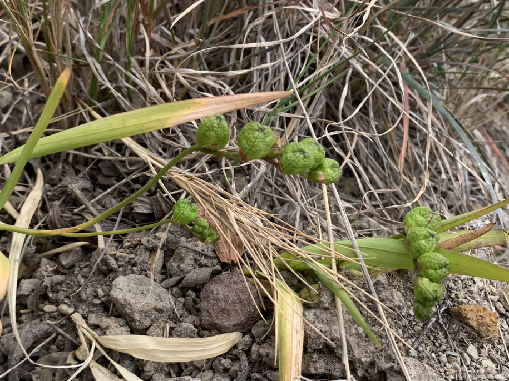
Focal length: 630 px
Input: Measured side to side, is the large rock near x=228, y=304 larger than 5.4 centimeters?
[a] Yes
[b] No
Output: b
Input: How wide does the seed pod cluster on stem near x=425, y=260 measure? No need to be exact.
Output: 1 centimeter
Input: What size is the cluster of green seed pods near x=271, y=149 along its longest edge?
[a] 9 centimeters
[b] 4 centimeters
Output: b
